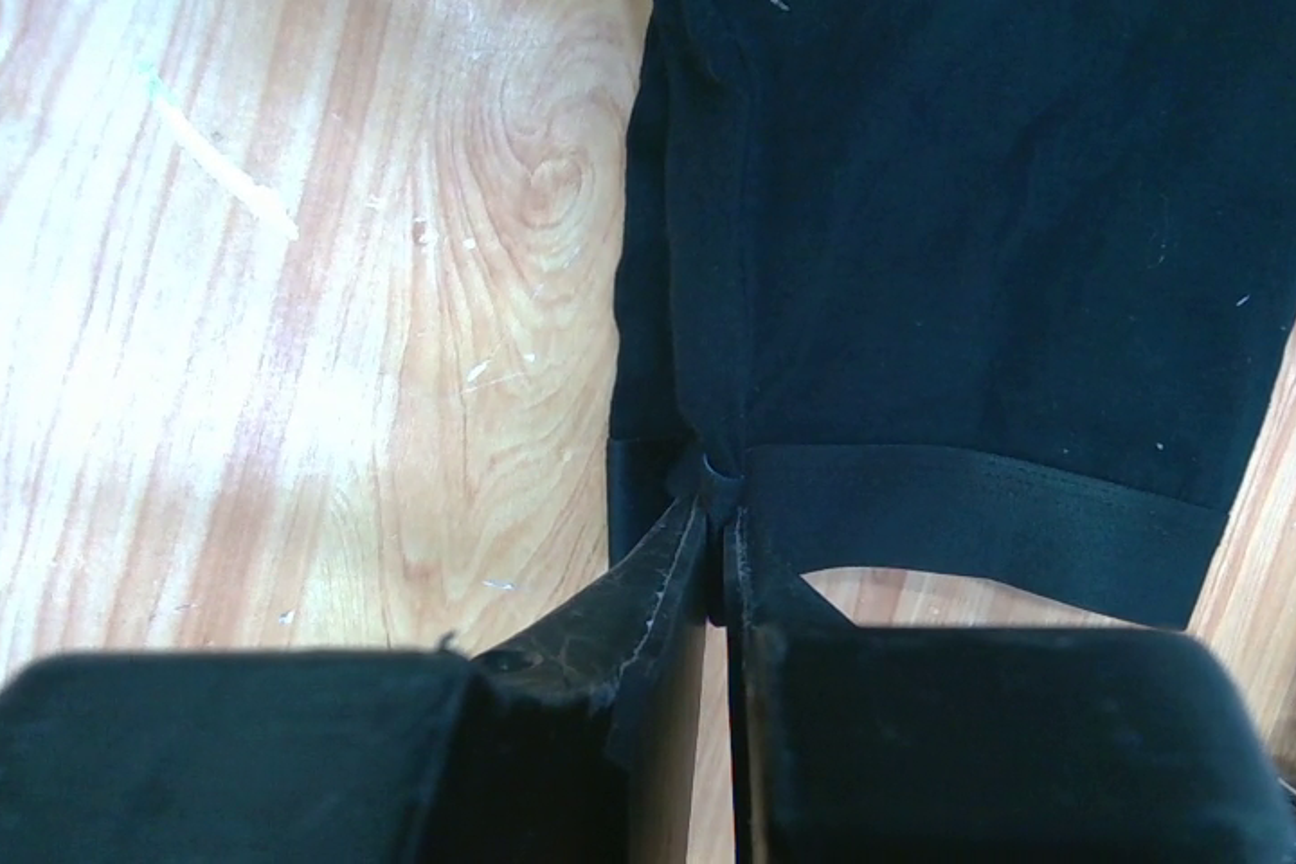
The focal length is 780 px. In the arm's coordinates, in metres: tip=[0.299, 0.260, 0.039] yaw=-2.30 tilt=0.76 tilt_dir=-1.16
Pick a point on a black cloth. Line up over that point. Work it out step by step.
Black cloth: at (980, 202)
Going straight down, the gripper lands at: (679, 487)
Error right in the picture ≈ 0.069 m
Error up in the picture ≈ 0.062 m
Picture right, in the arm's axes = (cos(yaw), sin(yaw)) = (cos(-2.30), sin(-2.30)) = (-0.666, -0.746)
Picture up, in the arm's axes = (-sin(yaw), cos(yaw)) = (0.746, -0.666)
Move = error right · picture right + error up · picture up = 0.069 · (-0.666, -0.746) + 0.062 · (0.746, -0.666) = (0.000, -0.093) m
New position = tip + move = (0.299, 0.260) + (0.000, -0.093) = (0.299, 0.167) m
Distance to move = √(0.000² + (-0.093)²) = 0.093 m
Lined up before moving (within 0.02 m)? 0.093 ≥ 0.02, so no
